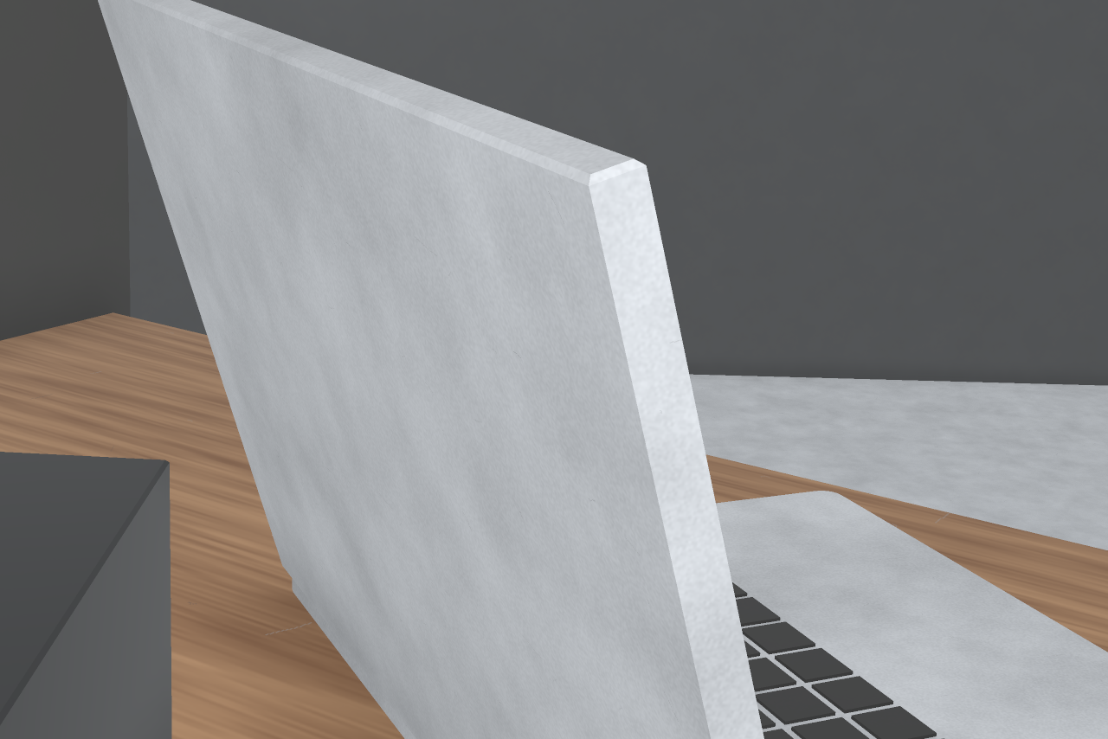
The range from the camera to the spot at pixel (x=744, y=318) is 3.17m.
With the spot at pixel (x=206, y=235) set to zero depth, the spot at pixel (x=924, y=389) sits at 2.73m.
Straight-line distance, the spot at pixel (x=924, y=389) to the spot at pixel (x=175, y=259): 1.40m.
Along the viewing axis, the spot at pixel (x=1014, y=369) lies beyond the spot at pixel (x=373, y=73) by 2.97m.
The camera is separated from the spot at pixel (x=175, y=259) by 3.04m.
The spot at pixel (x=524, y=79) lies at roughly 3.01m from the camera.
The distance of the spot at pixel (x=1014, y=369) from the spot at pixel (x=524, y=79) is about 1.09m.
